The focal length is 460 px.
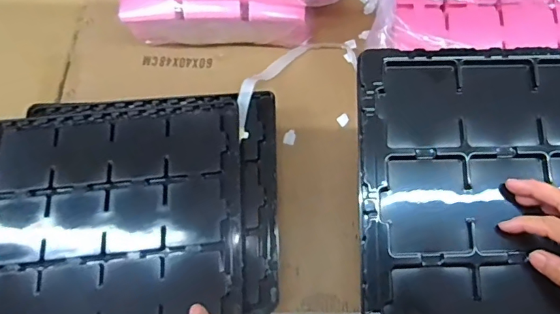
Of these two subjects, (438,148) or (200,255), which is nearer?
(438,148)

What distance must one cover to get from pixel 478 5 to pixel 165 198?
544mm

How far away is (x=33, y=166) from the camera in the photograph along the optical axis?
761mm

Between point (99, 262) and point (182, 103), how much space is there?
256mm

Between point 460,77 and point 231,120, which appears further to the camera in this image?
point 231,120

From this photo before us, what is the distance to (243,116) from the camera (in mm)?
744

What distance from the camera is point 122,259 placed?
0.70 metres

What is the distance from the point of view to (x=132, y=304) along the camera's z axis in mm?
679

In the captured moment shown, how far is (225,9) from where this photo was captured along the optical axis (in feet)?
2.52

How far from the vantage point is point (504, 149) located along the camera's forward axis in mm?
429

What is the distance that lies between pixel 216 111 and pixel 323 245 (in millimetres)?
273

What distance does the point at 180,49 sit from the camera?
0.90 meters

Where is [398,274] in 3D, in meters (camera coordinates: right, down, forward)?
(0.113, 0.111, 0.424)

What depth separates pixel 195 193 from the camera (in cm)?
71.4

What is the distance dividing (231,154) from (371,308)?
37.7 cm

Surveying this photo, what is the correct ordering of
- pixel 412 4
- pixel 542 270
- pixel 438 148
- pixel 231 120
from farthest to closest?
1. pixel 231 120
2. pixel 412 4
3. pixel 438 148
4. pixel 542 270

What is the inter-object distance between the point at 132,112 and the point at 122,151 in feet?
0.21

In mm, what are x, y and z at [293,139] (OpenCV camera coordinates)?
(29, -30, 805)

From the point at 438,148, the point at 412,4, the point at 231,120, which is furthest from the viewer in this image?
the point at 231,120

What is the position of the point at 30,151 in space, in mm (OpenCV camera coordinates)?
(-352, -10, 769)

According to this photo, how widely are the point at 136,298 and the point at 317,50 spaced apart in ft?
1.62

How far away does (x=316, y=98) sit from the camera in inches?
32.45

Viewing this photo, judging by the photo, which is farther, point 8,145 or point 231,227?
point 8,145
